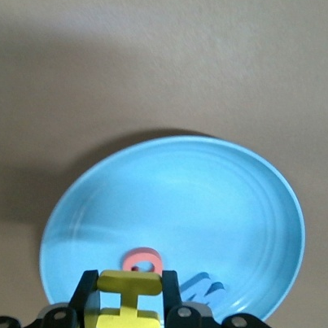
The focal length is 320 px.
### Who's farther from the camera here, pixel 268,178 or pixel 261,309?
pixel 261,309

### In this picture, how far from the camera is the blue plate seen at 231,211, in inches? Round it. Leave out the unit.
10

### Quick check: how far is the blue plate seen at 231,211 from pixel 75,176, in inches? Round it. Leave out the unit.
5

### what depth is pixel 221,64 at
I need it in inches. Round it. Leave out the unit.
8

